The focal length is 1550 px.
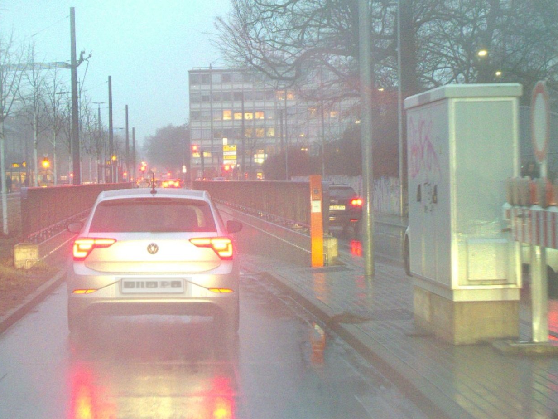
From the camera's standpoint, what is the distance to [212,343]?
1444 centimetres

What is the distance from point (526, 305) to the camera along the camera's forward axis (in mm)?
12891

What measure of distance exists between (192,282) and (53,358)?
1456mm

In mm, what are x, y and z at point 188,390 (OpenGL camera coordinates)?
(-832, -1651, -14293)

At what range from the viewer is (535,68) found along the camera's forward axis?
1112 cm

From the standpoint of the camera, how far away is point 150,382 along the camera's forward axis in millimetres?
14298

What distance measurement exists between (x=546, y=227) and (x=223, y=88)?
13.8ft

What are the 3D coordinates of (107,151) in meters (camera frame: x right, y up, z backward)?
(-1.58, 0.53, -14.23)

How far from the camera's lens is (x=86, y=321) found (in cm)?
1426

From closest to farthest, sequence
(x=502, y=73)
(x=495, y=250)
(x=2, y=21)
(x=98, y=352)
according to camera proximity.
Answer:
(x=502, y=73), (x=495, y=250), (x=98, y=352), (x=2, y=21)

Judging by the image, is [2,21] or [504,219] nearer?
[504,219]

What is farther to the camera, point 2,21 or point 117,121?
point 2,21

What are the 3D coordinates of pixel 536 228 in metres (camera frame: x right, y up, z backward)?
(1.90, -0.14, -11.52)

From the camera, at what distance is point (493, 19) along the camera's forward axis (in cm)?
1111

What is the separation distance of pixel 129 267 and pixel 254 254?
3.82ft

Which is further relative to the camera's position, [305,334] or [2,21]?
[2,21]

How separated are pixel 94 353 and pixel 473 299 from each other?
356cm

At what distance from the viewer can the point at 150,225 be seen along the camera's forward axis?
47.1ft

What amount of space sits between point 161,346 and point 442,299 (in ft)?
8.62

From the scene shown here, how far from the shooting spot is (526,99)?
12.8 m

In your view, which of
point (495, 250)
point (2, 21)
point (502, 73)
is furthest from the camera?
point (2, 21)

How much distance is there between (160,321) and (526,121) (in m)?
3.87

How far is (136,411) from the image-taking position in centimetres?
1422
